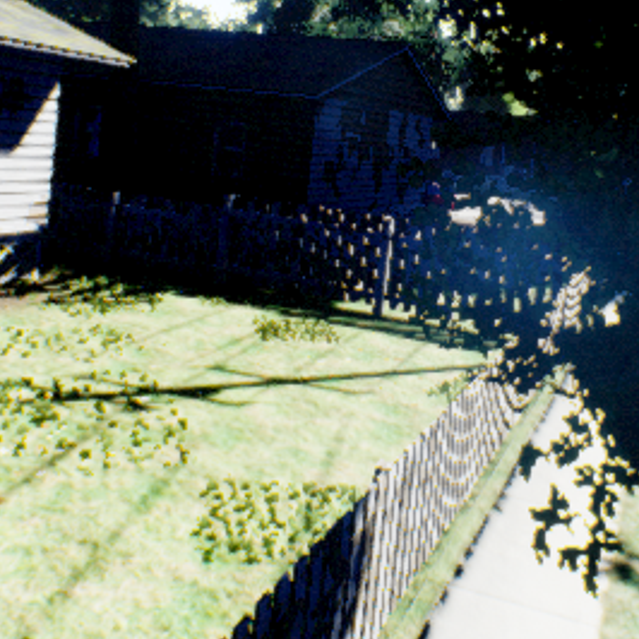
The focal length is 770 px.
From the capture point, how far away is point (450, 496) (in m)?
7.47

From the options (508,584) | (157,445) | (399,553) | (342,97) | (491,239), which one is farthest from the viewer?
(342,97)

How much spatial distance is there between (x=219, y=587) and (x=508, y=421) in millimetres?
4481

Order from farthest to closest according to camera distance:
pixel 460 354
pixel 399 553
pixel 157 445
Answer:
pixel 460 354 > pixel 157 445 > pixel 399 553

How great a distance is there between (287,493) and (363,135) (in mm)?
17281

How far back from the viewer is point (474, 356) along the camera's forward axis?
13317 mm

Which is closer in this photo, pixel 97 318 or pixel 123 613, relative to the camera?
pixel 123 613

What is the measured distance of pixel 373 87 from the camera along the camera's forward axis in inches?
930

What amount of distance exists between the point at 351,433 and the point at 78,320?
607 centimetres

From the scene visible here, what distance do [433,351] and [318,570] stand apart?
894 centimetres

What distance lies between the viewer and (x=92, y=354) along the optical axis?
11.9m

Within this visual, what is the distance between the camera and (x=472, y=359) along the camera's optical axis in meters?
13.2

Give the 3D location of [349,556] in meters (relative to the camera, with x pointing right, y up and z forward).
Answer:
(0.23, -1.42, 5.24)

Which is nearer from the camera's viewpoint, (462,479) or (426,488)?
(426,488)

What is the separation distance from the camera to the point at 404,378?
1192cm

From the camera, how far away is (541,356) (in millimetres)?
4313

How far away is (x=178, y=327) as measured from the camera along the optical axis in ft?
45.1

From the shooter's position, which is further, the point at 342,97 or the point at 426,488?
the point at 342,97

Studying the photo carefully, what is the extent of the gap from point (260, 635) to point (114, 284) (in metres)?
12.9

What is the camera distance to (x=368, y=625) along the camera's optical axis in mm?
5814

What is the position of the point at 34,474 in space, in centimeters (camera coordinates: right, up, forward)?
(-265, -138, 831)

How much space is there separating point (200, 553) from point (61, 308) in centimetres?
836

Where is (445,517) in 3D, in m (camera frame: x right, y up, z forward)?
(1.20, -1.74, 7.44)
